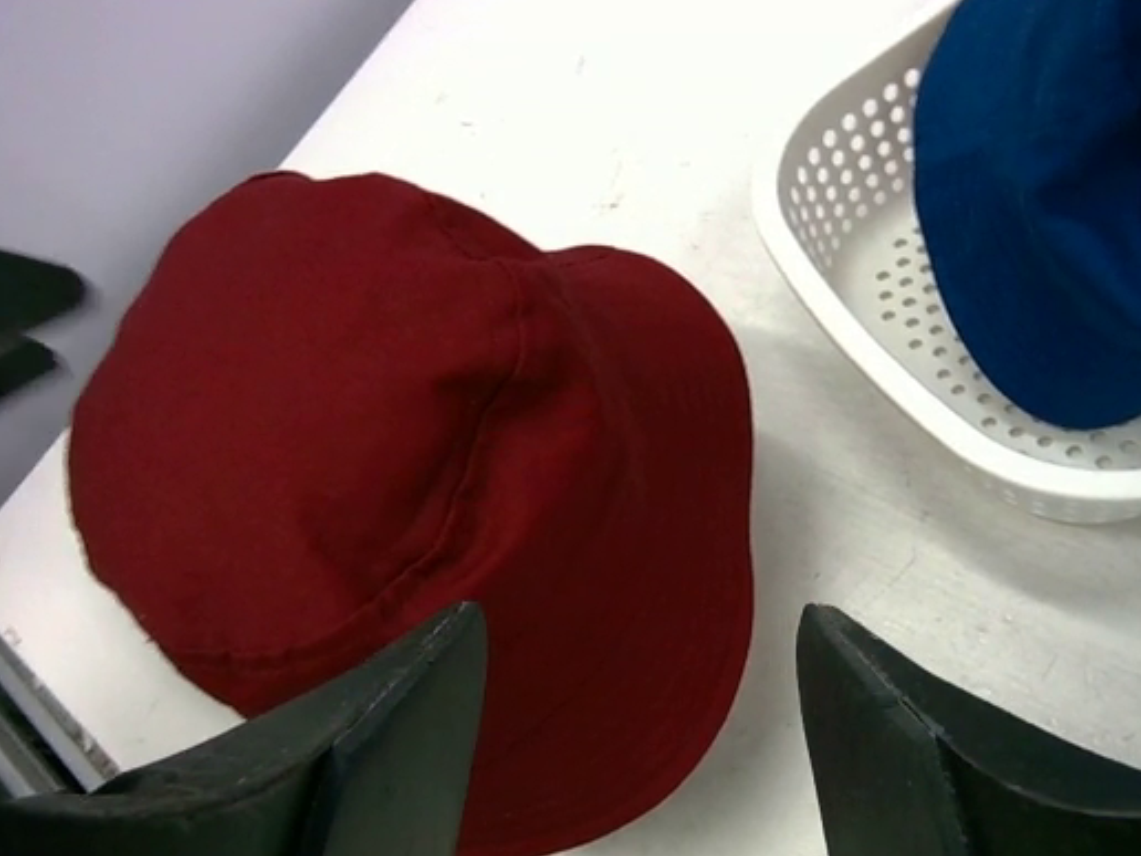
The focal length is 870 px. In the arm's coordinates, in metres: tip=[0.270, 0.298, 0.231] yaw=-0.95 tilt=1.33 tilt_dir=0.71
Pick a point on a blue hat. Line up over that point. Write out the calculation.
Blue hat: pixel (1135, 136)
Going straight down, the gripper lands at: (832, 784)
Offset right in the picture ≈ 0.125 m
Offset up in the picture ≈ 0.159 m
Picture right, in the arm's axes = (cos(yaw), sin(yaw)) = (cos(-0.95), sin(-0.95)) = (0.582, -0.813)
Picture up, in the arm's axes = (-sin(yaw), cos(yaw)) = (0.813, 0.582)
Move = offset right * picture right + offset up * picture up = 0.125 * (0.582, -0.813) + 0.159 * (0.813, 0.582) = (0.202, -0.009) m
New position = tip + move = (0.270, 0.298) + (0.202, -0.009) = (0.472, 0.289) m
Length of the move = sqrt(0.202^2 + (-0.009)^2) = 0.202 m
Already lined up (within 0.02 m)? 0.202 >= 0.02, so no
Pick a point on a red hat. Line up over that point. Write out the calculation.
Red hat: pixel (368, 412)
Going straight down, the gripper lands at: (832, 784)
Offset right in the picture ≈ -0.069 m
Offset up in the picture ≈ 0.059 m
Picture right, in the arm's axes = (cos(yaw), sin(yaw)) = (cos(-0.95), sin(-0.95)) = (0.582, -0.813)
Picture up, in the arm's axes = (-sin(yaw), cos(yaw)) = (0.813, 0.582)
Move = offset right * picture right + offset up * picture up = -0.069 * (0.582, -0.813) + 0.059 * (0.813, 0.582) = (0.008, 0.090) m
New position = tip + move = (0.270, 0.298) + (0.008, 0.090) = (0.278, 0.388) m
Length of the move = sqrt(0.008^2 + 0.090^2) = 0.090 m
Already lined up (within 0.02 m)? 0.090 >= 0.02, so no
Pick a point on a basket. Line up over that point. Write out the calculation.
Basket: pixel (834, 213)
Going straight down, the gripper lands at: (832, 784)
Offset right in the picture ≈ 0.029 m
Offset up in the picture ≈ 0.259 m
Picture right, in the arm's axes = (cos(yaw), sin(yaw)) = (cos(-0.95), sin(-0.95)) = (0.582, -0.813)
Picture up, in the arm's axes = (-sin(yaw), cos(yaw)) = (0.813, 0.582)
Move = offset right * picture right + offset up * picture up = 0.029 * (0.582, -0.813) + 0.259 * (0.813, 0.582) = (0.227, 0.127) m
New position = tip + move = (0.270, 0.298) + (0.227, 0.127) = (0.497, 0.425) m
Length of the move = sqrt(0.227^2 + 0.127^2) = 0.260 m
Already lined up (within 0.02 m)? 0.260 >= 0.02, so no
